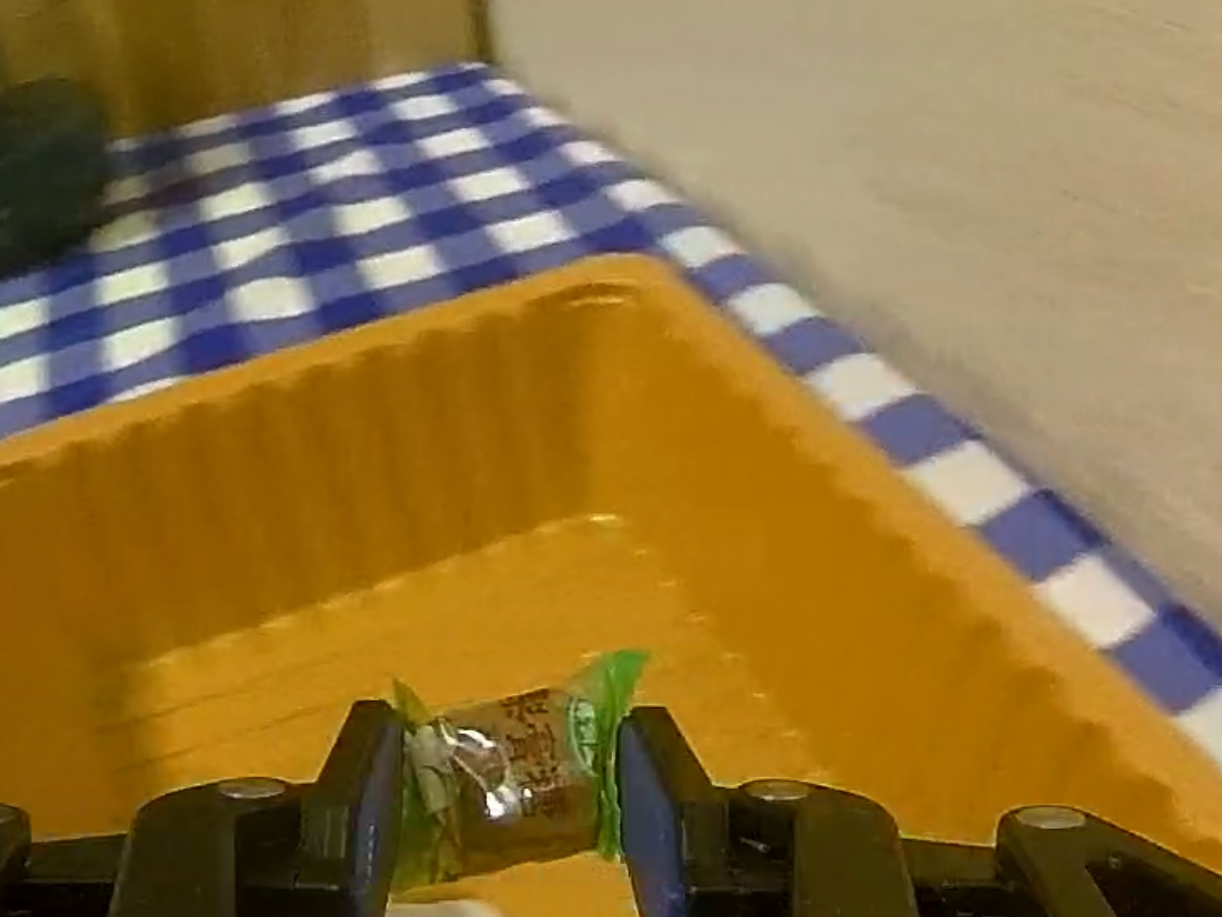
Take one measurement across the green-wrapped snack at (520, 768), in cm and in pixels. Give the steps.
Physical size ≈ 2.0 cm
Edge pixels: (510, 697), (534, 860)
Size in pixels = sqrt((534 - 510)^2 + (860 - 697)^2) = 165 px
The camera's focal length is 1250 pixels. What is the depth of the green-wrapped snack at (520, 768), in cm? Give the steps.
Depth = focal length * physical size / size in pixels = 1250 * 2.0 / 165 = 15.2 cm
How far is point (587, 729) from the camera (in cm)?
14.3
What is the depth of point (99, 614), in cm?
32.2
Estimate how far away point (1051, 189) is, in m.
0.31
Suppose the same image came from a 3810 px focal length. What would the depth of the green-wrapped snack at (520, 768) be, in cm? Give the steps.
Depth = focal length * physical size / size in pixels = 3810 * 2.0 / 165 = 46.2 cm
